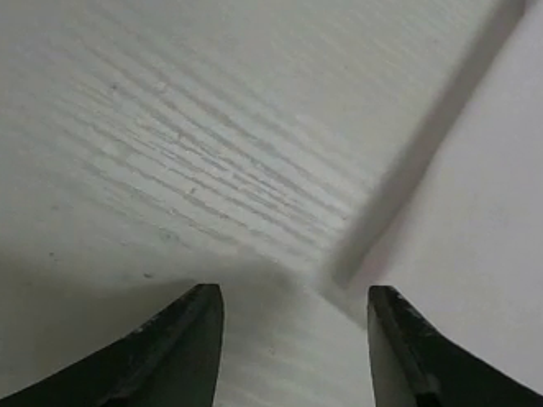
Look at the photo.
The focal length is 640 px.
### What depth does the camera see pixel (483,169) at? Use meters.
0.192 metres

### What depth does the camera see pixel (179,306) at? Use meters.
0.129 metres

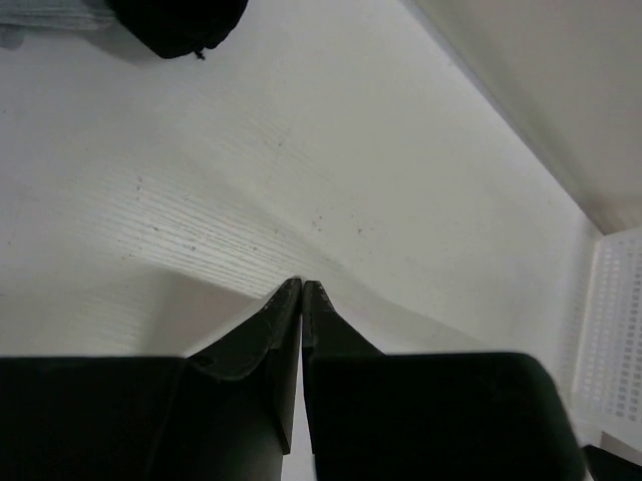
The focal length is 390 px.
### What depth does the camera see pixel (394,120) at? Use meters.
0.325 metres

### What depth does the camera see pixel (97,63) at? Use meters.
0.195 metres

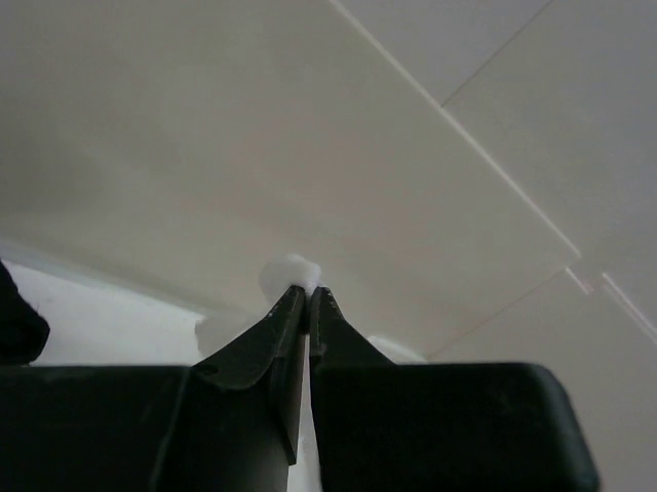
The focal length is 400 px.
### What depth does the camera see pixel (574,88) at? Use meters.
0.587 metres

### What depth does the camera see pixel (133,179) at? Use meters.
0.554 metres

